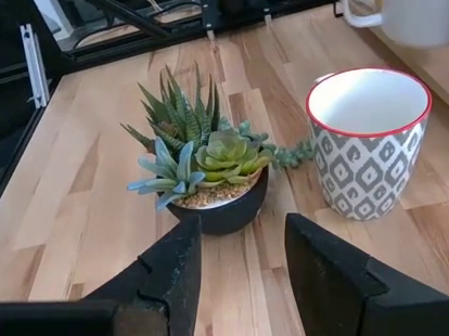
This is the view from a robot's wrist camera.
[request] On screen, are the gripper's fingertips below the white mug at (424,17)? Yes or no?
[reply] Yes.
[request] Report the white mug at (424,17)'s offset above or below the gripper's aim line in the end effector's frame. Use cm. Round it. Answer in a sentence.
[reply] Move 7 centimeters up.
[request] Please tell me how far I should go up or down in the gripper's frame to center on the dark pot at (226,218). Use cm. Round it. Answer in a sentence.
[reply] You'd move 9 centimeters down.
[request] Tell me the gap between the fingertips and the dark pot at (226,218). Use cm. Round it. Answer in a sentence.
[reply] It measures 18 centimeters.
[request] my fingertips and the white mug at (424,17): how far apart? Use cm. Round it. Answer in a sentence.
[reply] The white mug at (424,17) is 31 centimeters away.
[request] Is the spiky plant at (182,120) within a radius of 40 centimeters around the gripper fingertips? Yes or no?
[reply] Yes.
